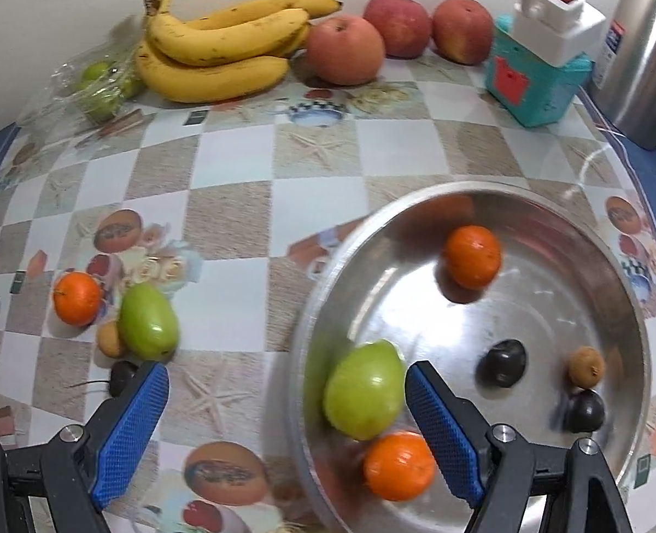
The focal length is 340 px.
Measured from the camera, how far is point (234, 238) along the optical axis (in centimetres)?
21.8

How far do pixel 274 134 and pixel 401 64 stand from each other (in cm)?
16.3

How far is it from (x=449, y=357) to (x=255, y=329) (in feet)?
0.379

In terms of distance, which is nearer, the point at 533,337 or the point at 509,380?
the point at 509,380

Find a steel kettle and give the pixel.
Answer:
[652, 46]

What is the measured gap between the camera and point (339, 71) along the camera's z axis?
0.255 m

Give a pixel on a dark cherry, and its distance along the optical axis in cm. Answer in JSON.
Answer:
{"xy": [121, 372], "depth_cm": 16.7}

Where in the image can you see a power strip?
(559, 24)

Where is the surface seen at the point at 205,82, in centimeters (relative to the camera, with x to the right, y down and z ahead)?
(-10.7, -17.1, 26.1)

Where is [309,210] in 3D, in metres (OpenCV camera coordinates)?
(-0.012, -0.038, 0.223)

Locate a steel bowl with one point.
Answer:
[625,314]

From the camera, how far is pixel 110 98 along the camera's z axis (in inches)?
10.63

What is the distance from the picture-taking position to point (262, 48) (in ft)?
0.828

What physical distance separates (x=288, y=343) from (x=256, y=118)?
19.0 cm

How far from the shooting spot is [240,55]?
25.1cm

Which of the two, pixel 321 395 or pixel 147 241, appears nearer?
pixel 321 395

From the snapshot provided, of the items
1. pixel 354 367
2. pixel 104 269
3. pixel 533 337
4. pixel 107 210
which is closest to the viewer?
pixel 354 367

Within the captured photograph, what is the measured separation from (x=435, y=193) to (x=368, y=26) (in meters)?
0.173

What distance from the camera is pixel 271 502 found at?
0.493ft

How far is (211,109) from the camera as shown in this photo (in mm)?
278

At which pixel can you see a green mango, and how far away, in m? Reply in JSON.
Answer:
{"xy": [364, 390], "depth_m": 0.145}

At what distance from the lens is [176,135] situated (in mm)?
264

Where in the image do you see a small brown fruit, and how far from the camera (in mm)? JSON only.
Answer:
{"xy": [109, 339], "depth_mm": 173}
